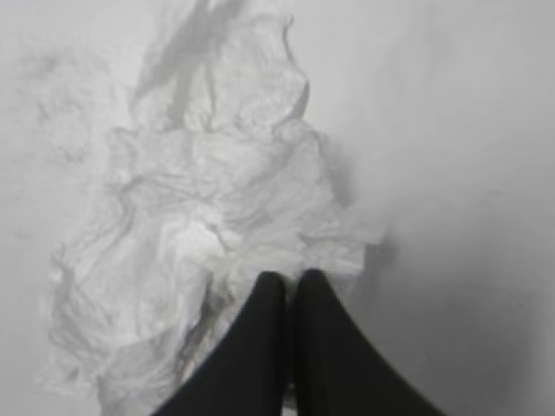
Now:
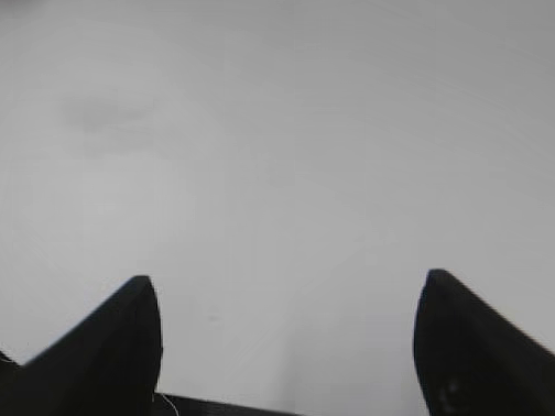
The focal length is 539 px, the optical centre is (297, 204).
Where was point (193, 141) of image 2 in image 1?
out of view
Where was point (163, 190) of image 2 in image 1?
out of view
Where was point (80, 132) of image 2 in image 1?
out of view
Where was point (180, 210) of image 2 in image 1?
out of view
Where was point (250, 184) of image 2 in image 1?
out of view
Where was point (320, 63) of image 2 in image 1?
out of view
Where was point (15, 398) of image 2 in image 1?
on the gripper
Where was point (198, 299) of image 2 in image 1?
out of view
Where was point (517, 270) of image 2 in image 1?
out of view
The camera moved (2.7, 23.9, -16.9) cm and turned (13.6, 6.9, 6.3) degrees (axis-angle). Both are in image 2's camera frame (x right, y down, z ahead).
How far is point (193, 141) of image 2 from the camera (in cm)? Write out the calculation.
Match in image 1: out of view, so can't triangulate
Depth by eye: about 29.7 cm
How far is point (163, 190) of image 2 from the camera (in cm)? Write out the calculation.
Match in image 1: out of view, so can't triangulate
Depth by eye: about 29.1 cm
